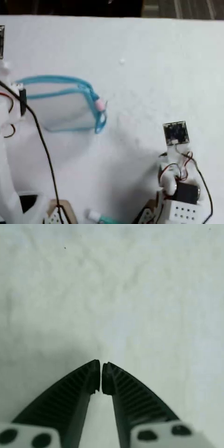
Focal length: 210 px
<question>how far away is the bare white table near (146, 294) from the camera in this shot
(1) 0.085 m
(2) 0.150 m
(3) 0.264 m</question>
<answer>2</answer>
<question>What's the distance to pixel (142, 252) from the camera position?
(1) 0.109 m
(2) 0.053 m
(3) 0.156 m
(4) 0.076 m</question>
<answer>3</answer>
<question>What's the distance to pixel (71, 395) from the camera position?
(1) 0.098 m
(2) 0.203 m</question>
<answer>1</answer>
